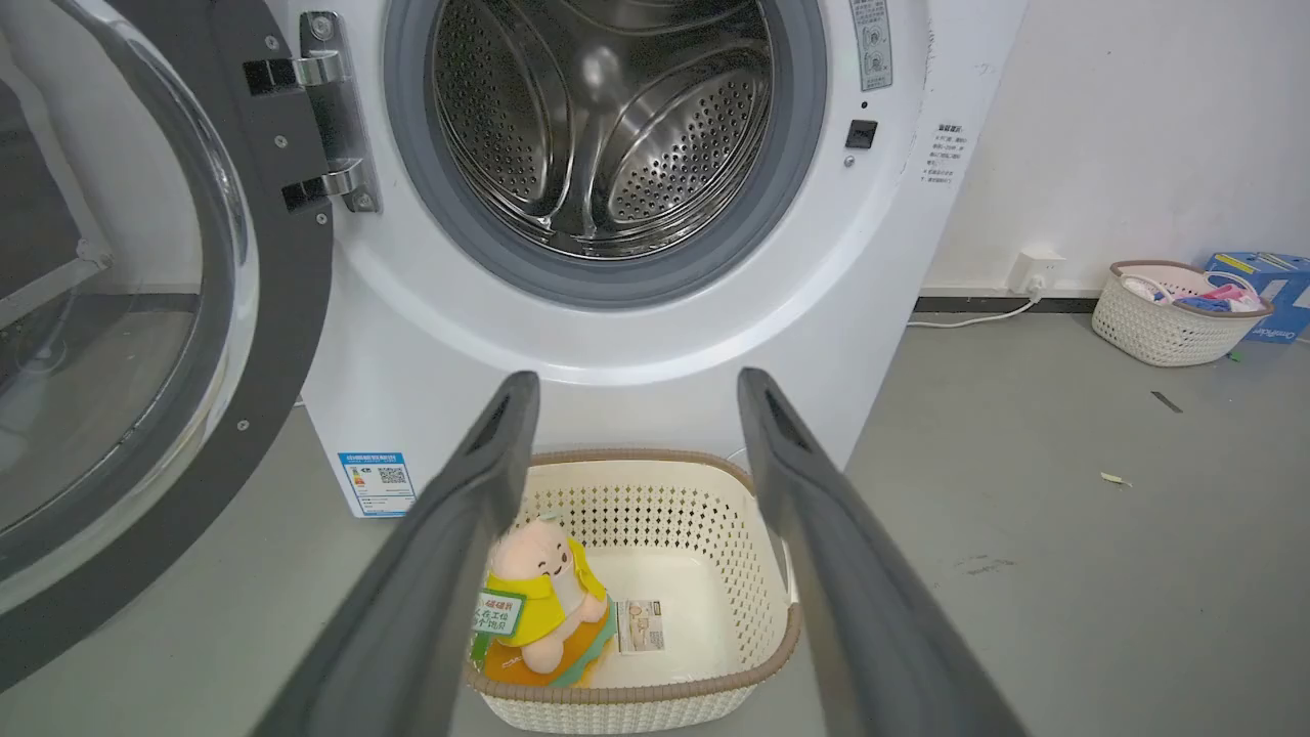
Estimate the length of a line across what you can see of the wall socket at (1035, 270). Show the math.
Physical size ≈ 11.7 cm
Edges: (1024, 294), (1048, 247)
Size in the image = √((1048 − 1024)² + (294 − 247)²) = 53 px
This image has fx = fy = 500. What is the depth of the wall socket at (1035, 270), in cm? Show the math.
Depth = focal length × physical size / size in the image = 500 × 11.7 / 53 = 110.4 cm
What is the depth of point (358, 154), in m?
0.380
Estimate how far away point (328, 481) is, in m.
0.680
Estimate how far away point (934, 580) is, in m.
0.598
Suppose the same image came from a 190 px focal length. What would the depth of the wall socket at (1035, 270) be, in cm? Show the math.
Depth = focal length × physical size / size in the image = 190 × 11.7 / 53 = 41.9 cm
